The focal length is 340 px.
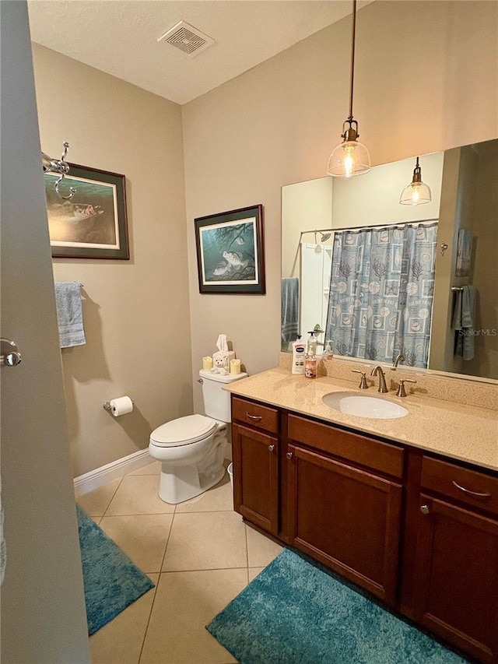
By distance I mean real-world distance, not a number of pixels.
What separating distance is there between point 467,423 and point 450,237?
82 cm

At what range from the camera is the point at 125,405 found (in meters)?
2.36

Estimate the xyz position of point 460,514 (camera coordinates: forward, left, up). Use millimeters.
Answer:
(1151, -718, -621)

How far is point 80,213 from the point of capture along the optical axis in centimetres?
213

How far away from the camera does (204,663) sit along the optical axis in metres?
1.26

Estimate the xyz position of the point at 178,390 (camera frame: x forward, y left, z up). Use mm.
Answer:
(2818, 586, -485)

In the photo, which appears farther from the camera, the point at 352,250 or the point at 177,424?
the point at 177,424

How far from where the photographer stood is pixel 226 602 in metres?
1.50

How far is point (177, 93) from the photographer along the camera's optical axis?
2406mm

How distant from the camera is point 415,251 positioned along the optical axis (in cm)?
165

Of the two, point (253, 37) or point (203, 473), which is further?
point (203, 473)

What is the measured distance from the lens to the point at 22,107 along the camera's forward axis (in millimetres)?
781

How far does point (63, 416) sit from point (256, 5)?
2022 mm

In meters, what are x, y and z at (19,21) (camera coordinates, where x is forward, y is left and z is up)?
(0.76, 0.52, 0.70)

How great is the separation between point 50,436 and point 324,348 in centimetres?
150

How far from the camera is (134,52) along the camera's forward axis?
196 centimetres

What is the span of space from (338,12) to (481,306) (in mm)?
1609

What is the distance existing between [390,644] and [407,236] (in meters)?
1.73

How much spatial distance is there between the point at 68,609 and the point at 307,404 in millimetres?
1102

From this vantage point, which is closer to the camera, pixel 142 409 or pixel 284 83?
pixel 284 83

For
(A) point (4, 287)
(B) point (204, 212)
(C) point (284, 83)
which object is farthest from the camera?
(B) point (204, 212)

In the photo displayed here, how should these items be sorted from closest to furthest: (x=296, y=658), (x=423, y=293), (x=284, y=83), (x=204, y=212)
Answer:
(x=296, y=658) → (x=423, y=293) → (x=284, y=83) → (x=204, y=212)

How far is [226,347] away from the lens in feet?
8.16
